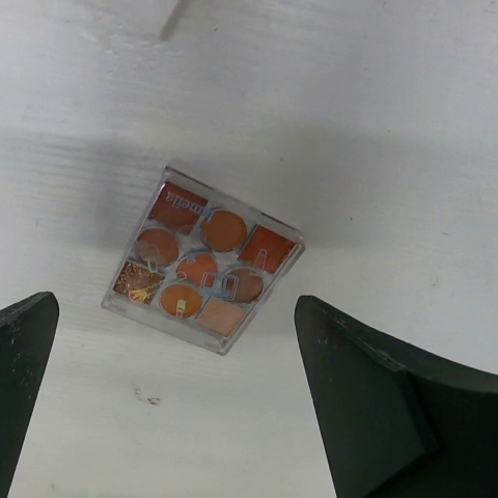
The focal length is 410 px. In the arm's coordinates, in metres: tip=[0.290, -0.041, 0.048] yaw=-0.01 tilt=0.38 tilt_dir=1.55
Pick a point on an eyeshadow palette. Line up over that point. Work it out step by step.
Eyeshadow palette: at (205, 256)
Going straight down, the gripper lands at: (178, 259)
Offset right in the picture: about 0.012 m
Offset up in the picture: about 0.001 m
Picture right, in the arm's axes = (cos(yaw), sin(yaw)) = (cos(-0.01), sin(-0.01)) = (1.000, -0.010)
Picture up, in the arm's axes = (-sin(yaw), cos(yaw)) = (0.010, 1.000)
Move = offset right * picture right + offset up * picture up = 0.012 * (1.000, -0.010) + 0.001 * (0.010, 1.000) = (0.012, 0.001) m
Goal = tip + move = (0.290, -0.041) + (0.012, 0.001) = (0.302, -0.040) m
Distance to move = sqrt(0.012^2 + 0.001^2) = 0.012 m
Lined up to begin with (within 0.02 m)? 0.012 < 0.02, so yes
